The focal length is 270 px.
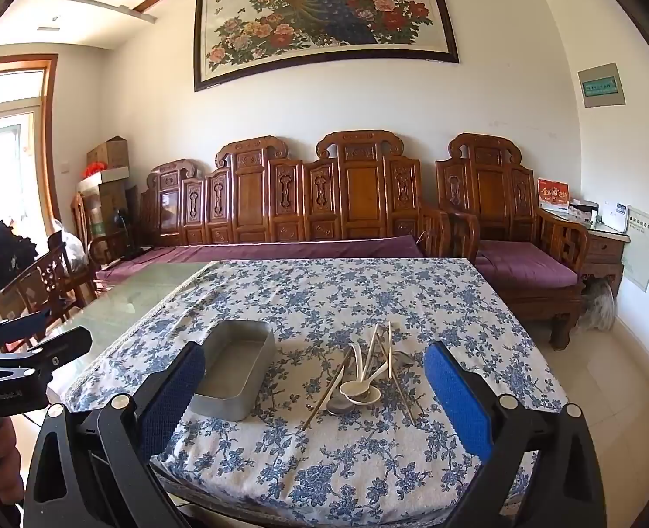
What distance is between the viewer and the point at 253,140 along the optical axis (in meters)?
1.553

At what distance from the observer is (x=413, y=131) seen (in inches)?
55.78

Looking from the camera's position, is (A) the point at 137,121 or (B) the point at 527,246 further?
(A) the point at 137,121

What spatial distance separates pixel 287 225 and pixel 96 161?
183.6 cm

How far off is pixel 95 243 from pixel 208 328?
5.187 ft

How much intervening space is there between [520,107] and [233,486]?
2.138 m

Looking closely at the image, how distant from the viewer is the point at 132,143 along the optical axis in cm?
170.7

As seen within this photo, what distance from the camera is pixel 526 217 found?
1313 millimetres

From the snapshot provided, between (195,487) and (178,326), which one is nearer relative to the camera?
(195,487)

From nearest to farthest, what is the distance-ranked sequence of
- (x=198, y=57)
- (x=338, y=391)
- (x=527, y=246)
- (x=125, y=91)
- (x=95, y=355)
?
(x=338, y=391), (x=95, y=355), (x=527, y=246), (x=198, y=57), (x=125, y=91)

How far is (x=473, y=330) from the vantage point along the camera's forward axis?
19.90 inches

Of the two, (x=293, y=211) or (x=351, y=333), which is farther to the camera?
(x=293, y=211)

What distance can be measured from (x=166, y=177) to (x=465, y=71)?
2.232 metres

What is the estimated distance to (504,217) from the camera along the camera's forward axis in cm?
135.5

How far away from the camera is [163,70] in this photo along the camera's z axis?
1.454 m

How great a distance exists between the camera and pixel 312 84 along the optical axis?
141.2cm

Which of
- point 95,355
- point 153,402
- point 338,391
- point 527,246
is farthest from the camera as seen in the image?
point 527,246

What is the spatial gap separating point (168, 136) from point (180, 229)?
760 mm

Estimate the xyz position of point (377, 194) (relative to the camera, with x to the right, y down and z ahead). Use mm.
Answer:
(306, -399, 1499)

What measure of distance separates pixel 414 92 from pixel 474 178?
0.628 meters

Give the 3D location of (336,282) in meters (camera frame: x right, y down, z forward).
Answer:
(0.034, 0.052, 0.780)

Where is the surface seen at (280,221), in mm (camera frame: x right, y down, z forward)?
(-266, -259, 1623)

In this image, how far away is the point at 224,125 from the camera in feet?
5.182
